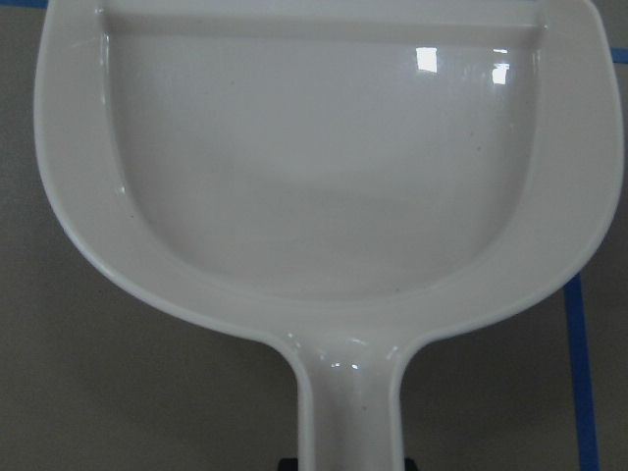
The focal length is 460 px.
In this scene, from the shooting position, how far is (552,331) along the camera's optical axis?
0.781ft

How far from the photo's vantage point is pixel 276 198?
218mm

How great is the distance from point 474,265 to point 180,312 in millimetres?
131

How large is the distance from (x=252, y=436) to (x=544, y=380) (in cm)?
14.9

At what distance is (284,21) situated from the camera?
0.225m

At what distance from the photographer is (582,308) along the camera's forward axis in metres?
0.242

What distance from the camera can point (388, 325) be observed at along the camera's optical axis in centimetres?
16.6

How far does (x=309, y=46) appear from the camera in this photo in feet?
0.749

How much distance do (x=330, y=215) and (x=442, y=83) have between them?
0.089 m

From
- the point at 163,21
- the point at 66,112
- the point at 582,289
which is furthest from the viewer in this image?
the point at 582,289

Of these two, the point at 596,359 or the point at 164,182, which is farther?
the point at 596,359

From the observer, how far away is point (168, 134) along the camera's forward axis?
0.221 m

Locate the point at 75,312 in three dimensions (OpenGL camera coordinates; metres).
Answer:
(-0.115, -0.036, -0.218)

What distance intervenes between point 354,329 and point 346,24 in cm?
15.2

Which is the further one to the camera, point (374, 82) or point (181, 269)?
point (374, 82)

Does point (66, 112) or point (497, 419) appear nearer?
point (66, 112)

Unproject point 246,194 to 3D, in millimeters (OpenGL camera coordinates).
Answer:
(-32, 21, -218)

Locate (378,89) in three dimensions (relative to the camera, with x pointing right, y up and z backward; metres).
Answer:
(0.032, 0.075, -0.229)

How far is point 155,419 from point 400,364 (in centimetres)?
12.5

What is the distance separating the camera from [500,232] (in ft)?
0.702

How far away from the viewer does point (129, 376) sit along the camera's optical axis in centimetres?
21.5

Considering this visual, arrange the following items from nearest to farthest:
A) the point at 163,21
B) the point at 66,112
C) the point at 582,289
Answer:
1. the point at 66,112
2. the point at 163,21
3. the point at 582,289

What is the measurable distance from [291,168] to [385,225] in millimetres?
53
